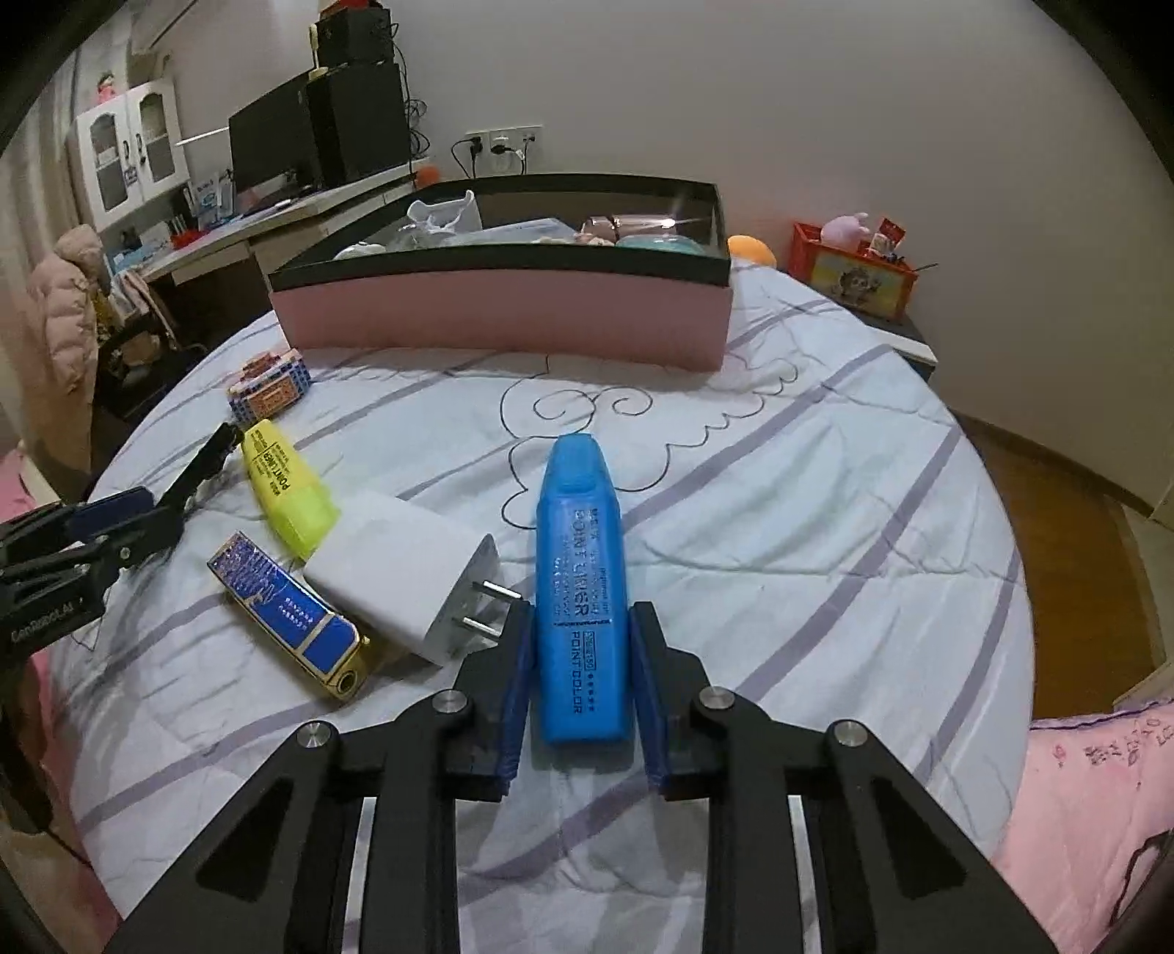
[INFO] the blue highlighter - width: 0.022 meters
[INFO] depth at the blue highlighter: 0.110 meters
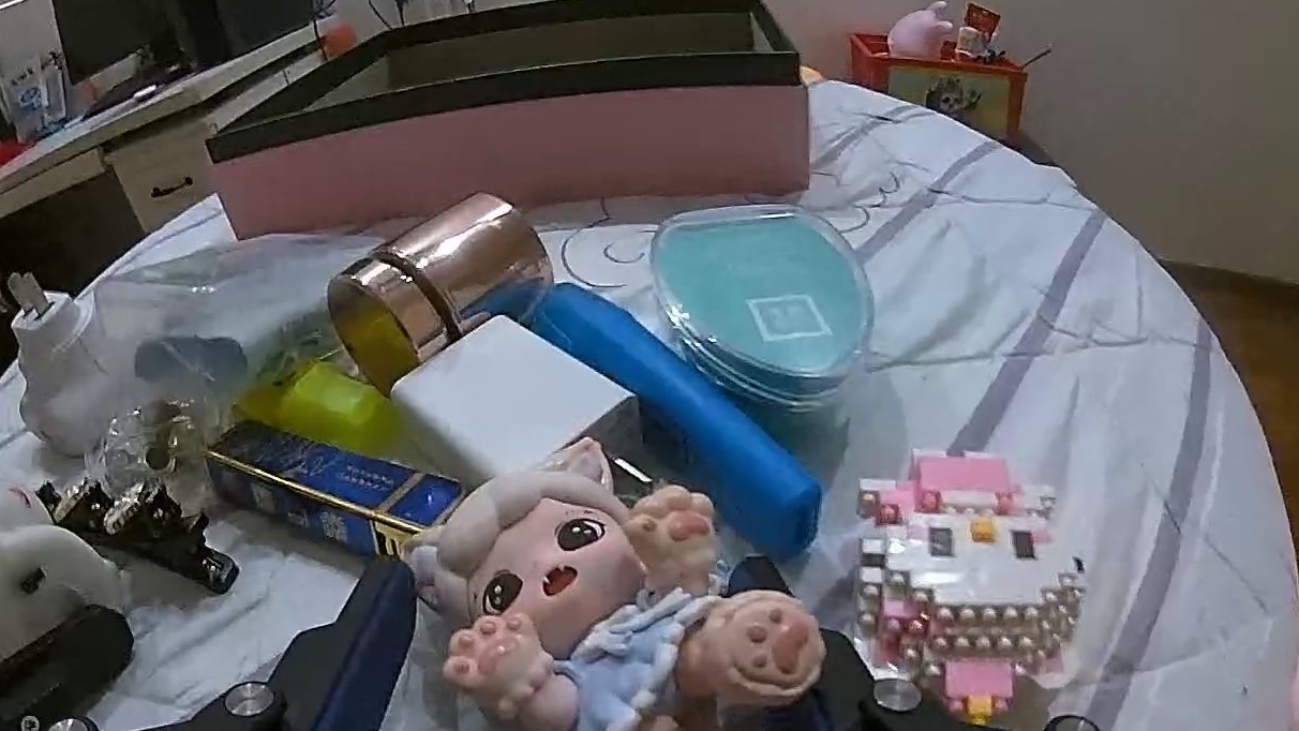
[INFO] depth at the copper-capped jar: 0.170 meters
